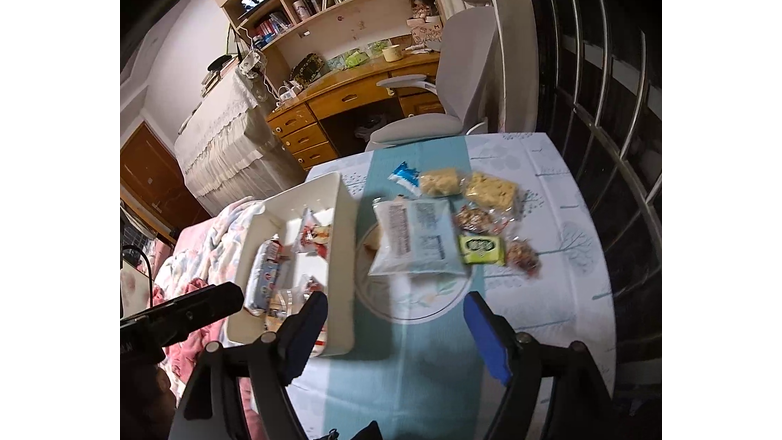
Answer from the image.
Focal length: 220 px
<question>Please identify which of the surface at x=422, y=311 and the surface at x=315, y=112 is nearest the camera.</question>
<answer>It's the surface at x=422, y=311.</answer>
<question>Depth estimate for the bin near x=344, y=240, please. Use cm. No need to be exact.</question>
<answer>Close to 34 cm.</answer>
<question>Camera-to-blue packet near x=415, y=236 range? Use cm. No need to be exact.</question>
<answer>Close to 31 cm.</answer>
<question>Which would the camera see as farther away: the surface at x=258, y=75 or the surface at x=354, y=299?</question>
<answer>Probably the surface at x=258, y=75.</answer>
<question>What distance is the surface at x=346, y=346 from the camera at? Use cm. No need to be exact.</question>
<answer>Somewhere near 25 cm.</answer>
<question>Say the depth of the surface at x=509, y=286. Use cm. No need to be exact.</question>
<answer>The camera is 26 cm from the surface at x=509, y=286.</answer>
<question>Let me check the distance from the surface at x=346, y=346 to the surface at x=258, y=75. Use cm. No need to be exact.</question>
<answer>That's roughly 172 cm.</answer>
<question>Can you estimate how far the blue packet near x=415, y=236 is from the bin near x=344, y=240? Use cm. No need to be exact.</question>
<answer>Around 11 cm, point to point.</answer>
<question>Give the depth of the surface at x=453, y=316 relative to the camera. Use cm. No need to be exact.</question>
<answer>I'd say 26 cm.</answer>
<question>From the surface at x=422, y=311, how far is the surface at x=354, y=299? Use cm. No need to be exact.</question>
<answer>Estimated: 11 cm.</answer>
